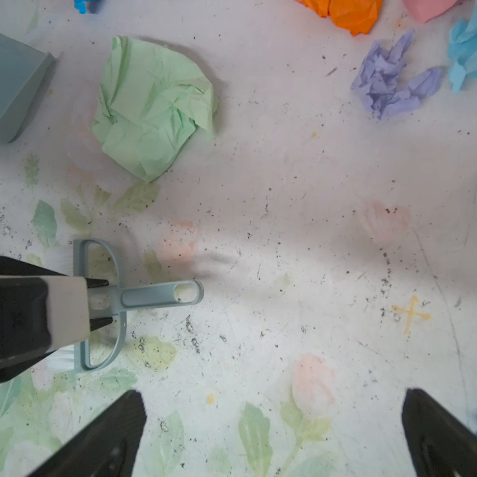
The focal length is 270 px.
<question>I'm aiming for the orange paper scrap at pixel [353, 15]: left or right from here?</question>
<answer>Right</answer>
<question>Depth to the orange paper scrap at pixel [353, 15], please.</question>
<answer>208 millimeters</answer>
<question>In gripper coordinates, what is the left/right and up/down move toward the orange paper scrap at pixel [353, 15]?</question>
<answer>66 millimeters to the right, 148 millimeters up</answer>
